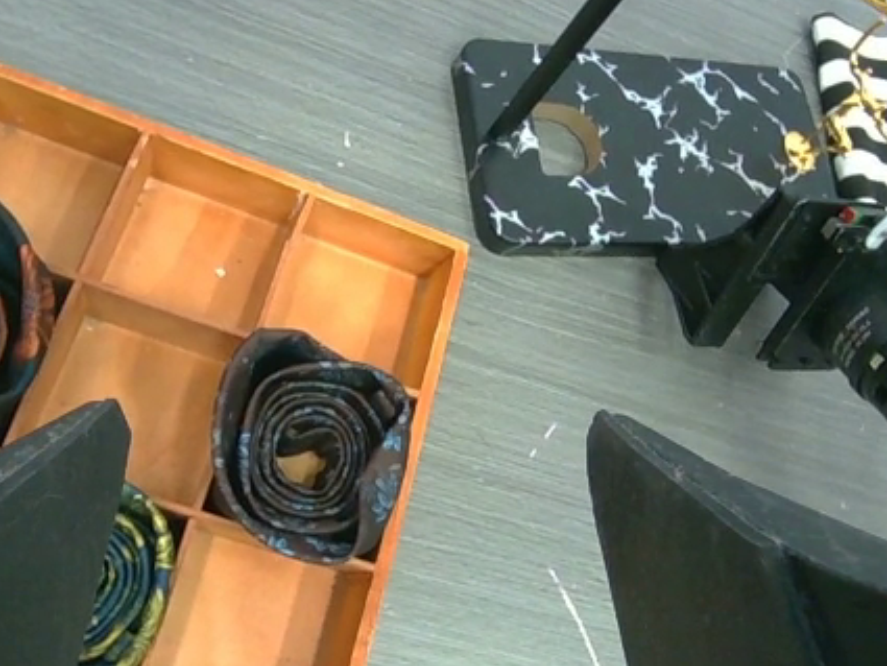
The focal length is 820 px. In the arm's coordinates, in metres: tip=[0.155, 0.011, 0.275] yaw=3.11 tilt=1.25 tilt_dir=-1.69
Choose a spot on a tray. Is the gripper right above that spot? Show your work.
Tray: at (180, 245)
Spot straight below the gripper: (218, 549)
Error right in the image ≈ -0.031 m
Error up in the image ≈ 0.154 m
Image right, in the arm's axes = (cos(yaw), sin(yaw)) = (cos(3.11), sin(3.11)) = (-1.000, 0.032)
Image up, in the arm's axes = (-sin(yaw), cos(yaw)) = (-0.032, -1.000)
Move = error right × image right + error up × image up = -0.031 × (-1.000, 0.032) + 0.154 × (-0.032, -1.000) = (0.026, -0.155) m
New position = tip + move = (0.155, 0.011) + (0.026, -0.155) = (0.181, -0.144) m
Distance to move = √(0.026² + (-0.155)²) = 0.157 m
Lined up (within 0.02 m)? 0.157 ≥ 0.02, so no
